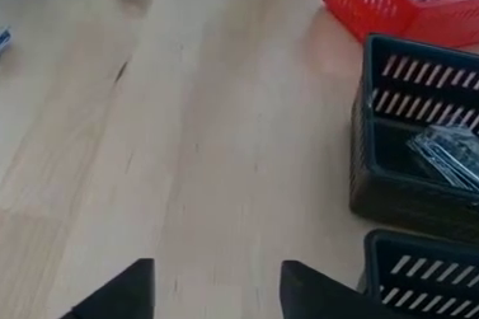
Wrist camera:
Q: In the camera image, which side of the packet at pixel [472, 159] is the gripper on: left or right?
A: left
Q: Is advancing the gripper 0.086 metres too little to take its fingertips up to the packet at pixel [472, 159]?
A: Yes
